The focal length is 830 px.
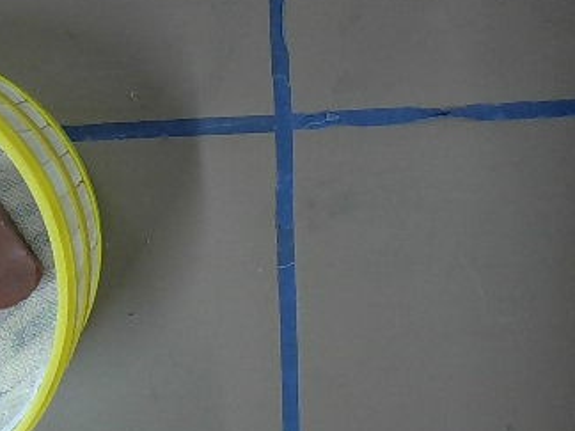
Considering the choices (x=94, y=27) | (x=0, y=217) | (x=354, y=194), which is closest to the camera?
(x=0, y=217)

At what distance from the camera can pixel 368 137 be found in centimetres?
48.0

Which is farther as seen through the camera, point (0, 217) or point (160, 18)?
point (160, 18)

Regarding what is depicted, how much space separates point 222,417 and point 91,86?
0.213m

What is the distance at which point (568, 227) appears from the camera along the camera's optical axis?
1.646ft

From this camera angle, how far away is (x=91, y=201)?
45.7cm

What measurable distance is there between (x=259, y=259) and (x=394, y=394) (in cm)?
11.7

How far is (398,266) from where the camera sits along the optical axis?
496mm

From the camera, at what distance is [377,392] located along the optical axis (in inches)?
20.02

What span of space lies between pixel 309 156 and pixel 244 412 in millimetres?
159

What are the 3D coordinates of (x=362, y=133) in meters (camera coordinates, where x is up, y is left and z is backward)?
(0.047, -0.043, -0.480)

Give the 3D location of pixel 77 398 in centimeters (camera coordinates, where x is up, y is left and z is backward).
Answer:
(-11.1, 12.7, -48.9)

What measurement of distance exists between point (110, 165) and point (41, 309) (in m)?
0.109

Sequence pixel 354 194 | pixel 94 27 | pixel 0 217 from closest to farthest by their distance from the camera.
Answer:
pixel 0 217 < pixel 94 27 < pixel 354 194

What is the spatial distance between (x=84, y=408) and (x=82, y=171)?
5.78 inches

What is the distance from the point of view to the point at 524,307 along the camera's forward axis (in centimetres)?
50.8

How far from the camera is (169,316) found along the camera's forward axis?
19.18 inches

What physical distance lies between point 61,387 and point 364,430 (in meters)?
0.185

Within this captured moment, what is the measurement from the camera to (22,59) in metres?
0.453

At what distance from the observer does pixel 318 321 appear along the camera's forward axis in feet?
1.631

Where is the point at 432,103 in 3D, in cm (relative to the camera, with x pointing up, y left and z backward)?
(6.4, -8.1, -48.0)

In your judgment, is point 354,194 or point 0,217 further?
point 354,194
